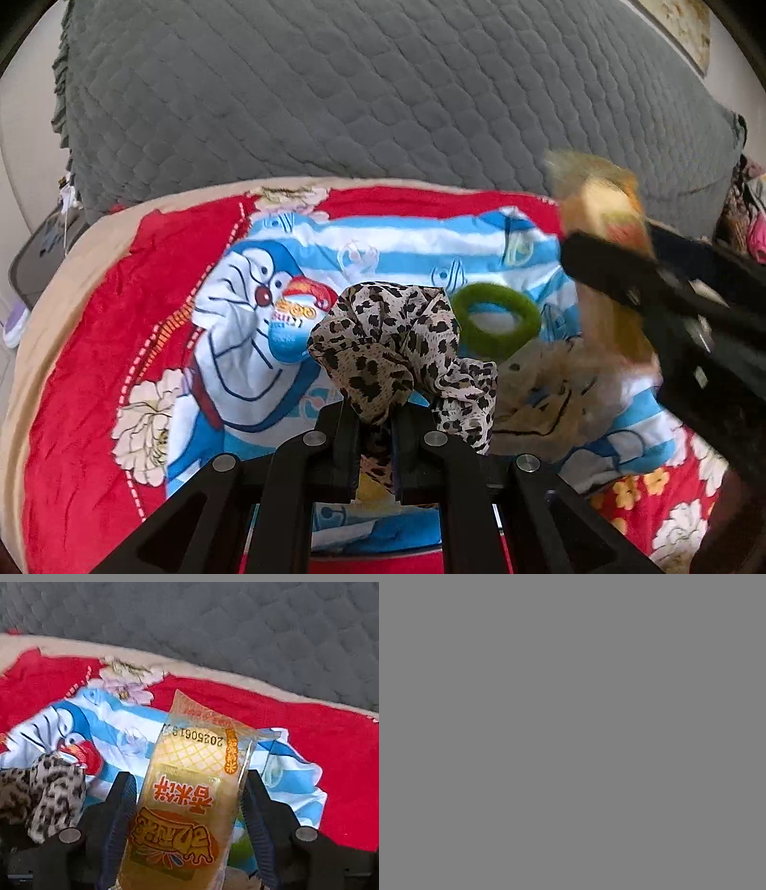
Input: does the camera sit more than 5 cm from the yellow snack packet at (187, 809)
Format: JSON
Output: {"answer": true}
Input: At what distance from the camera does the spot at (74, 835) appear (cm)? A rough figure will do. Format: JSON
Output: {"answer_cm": 8}
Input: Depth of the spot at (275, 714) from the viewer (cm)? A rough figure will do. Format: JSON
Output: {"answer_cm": 39}
